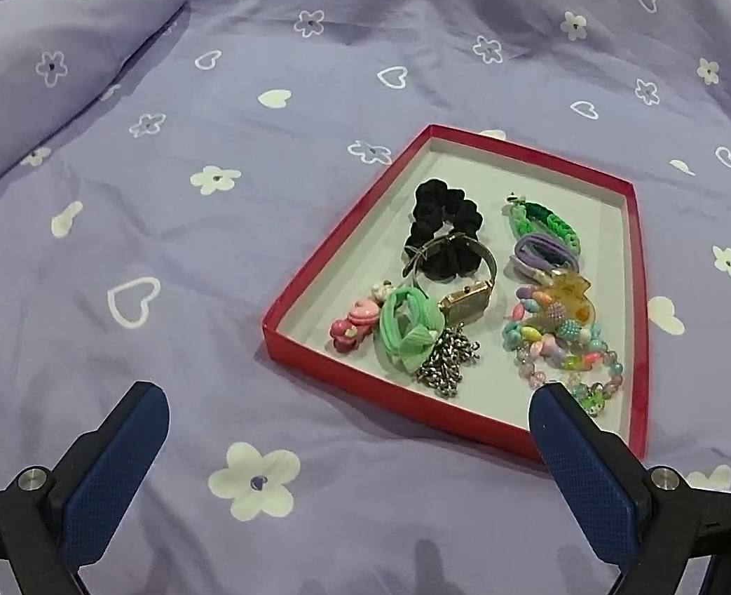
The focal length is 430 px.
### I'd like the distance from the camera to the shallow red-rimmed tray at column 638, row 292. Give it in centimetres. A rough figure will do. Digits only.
26

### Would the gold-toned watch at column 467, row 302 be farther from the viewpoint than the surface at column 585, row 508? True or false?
true

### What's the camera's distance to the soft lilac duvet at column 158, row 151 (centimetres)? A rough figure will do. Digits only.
37

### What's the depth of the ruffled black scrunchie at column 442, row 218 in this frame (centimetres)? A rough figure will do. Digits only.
31

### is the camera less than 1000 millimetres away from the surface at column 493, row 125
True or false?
true

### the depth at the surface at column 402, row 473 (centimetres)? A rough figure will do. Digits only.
20

